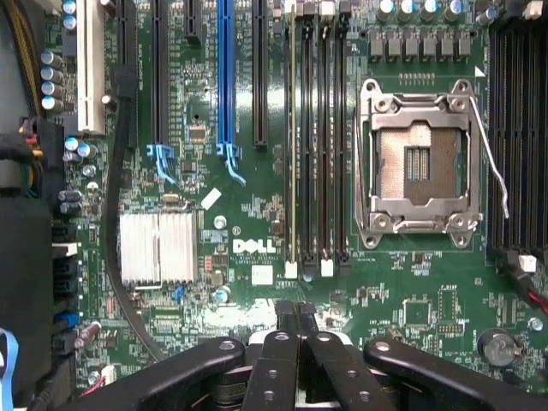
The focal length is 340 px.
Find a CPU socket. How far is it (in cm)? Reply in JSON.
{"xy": [415, 140], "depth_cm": 20.4}
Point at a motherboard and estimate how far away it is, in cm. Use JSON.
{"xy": [311, 158], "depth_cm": 20.5}
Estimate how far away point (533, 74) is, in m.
0.201
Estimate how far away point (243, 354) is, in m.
0.102
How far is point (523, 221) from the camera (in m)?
0.203
